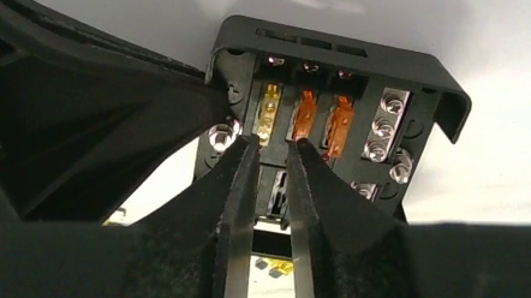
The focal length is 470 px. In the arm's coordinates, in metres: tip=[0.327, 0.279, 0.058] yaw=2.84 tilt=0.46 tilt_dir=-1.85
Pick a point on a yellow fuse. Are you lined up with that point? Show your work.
Yellow fuse: at (268, 107)
Where the gripper would land: (265, 123)
Gap right in the image: about 0.001 m
Gap up in the image: about 0.006 m
Image right, in the arm's axes = (cos(yaw), sin(yaw)) = (cos(2.84), sin(2.84)) = (-0.955, 0.297)
Image up, in the arm's axes = (-sin(yaw), cos(yaw)) = (-0.297, -0.955)
Move = gap right * image right + gap up * image up = 0.001 * (-0.955, 0.297) + 0.006 * (-0.297, -0.955) = (-0.003, -0.005) m
Target = tip + move = (0.327, 0.279) + (-0.003, -0.005) = (0.324, 0.274) m
Distance to move = sqrt((-0.003)^2 + (-0.005)^2) = 0.006 m
Lined up (within 0.02 m)? 0.006 < 0.02, so yes
